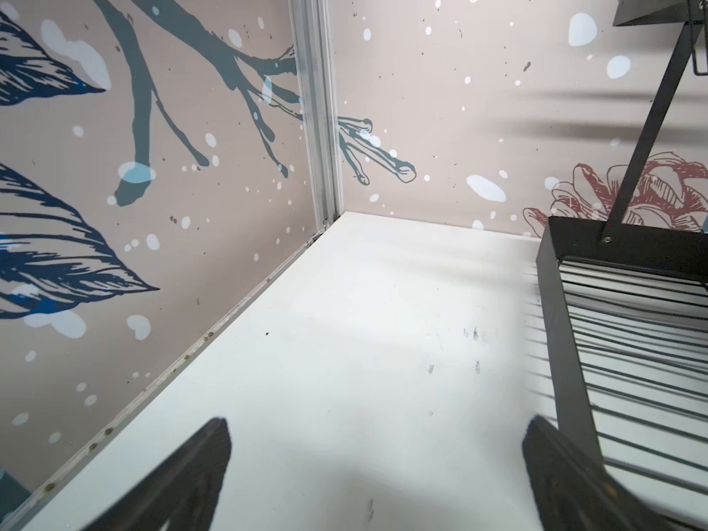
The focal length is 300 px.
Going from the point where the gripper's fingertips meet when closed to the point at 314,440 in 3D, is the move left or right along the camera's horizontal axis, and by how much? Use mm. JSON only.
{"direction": "left", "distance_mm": 32}

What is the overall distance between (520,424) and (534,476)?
14.8cm

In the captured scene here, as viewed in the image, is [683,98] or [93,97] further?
[683,98]

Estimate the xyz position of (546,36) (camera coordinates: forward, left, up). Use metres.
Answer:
(0.349, -0.240, 0.267)

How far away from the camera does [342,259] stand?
40.1cm

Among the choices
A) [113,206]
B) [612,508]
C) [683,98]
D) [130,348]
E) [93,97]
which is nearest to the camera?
[612,508]

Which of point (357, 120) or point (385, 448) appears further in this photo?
point (357, 120)

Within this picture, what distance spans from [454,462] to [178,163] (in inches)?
13.52

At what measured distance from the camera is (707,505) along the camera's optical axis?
162 mm

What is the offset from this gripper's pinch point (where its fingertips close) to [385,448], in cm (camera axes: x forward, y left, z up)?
(11.0, -1.7, -6.7)

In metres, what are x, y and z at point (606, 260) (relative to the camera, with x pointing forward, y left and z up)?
(0.310, -0.279, 0.005)

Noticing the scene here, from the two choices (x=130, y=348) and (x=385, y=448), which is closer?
(x=385, y=448)

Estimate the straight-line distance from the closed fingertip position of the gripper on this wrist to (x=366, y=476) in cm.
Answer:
12.4

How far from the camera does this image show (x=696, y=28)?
207 millimetres

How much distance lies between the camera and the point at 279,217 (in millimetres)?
467

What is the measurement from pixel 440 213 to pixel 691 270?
1.012 ft

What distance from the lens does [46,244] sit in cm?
23.1

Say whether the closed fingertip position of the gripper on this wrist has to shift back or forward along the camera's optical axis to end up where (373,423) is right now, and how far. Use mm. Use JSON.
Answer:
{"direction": "forward", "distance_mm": 124}

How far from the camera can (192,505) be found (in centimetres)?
8.5

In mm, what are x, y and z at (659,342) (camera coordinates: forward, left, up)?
(249, -273, -65)

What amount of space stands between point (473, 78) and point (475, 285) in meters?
0.273

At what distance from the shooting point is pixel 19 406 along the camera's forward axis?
0.766ft

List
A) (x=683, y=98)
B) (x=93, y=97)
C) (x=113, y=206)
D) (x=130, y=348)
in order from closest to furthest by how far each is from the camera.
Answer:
(x=93, y=97)
(x=113, y=206)
(x=130, y=348)
(x=683, y=98)

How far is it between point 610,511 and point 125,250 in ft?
1.123

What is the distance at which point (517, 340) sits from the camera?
10.63 inches

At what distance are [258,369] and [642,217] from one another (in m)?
0.525

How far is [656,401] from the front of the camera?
21.2 centimetres
